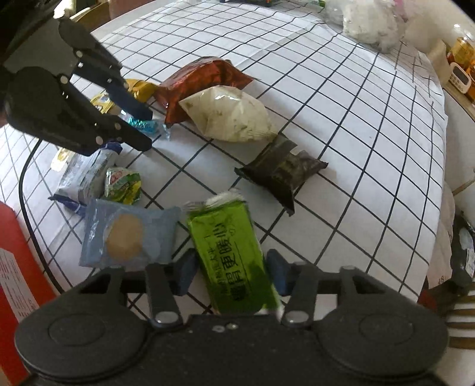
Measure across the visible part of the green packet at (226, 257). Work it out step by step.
True size ~ 3.7 cm
Edge pixels: (201, 266), (260, 247)
Size in the image = sqrt((260 - 201)**2 + (266 - 247)**2) = 62 px
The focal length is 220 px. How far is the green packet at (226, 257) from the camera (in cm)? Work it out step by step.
Distance from the camera = focal length * true size / size in the image = 220 * 3.7 / 62 = 13.1 cm
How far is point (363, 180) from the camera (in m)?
0.195
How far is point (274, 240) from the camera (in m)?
0.173
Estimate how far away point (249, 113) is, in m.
0.151
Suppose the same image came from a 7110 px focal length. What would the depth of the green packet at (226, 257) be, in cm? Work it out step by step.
Distance from the camera = focal length * true size / size in the image = 7110 * 3.7 / 62 = 424.3 cm
